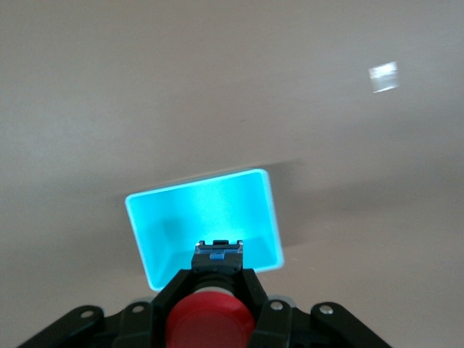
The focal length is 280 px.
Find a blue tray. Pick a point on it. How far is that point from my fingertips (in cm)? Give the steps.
Where the fingertips would meet: at (216, 283), depth ~ 16.4 cm
Blue tray: at (204, 221), depth ~ 35.3 cm
Ahead = object depth - fingertip depth = 35.3 - 16.4 = 18.9 cm
Right of the fingertips ~ -2.7 cm
Down from the fingertips ~ -0.7 cm
Straight-line distance = sqrt(ahead**2 + right**2 + down**2) = sqrt(18.9**2 + (-2.7)**2 + (-0.7)**2) = 19.1 cm
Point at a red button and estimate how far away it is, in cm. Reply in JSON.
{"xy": [210, 322], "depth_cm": 11.1}
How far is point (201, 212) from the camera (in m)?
0.35
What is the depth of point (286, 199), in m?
0.35
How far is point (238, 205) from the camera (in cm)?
35.0
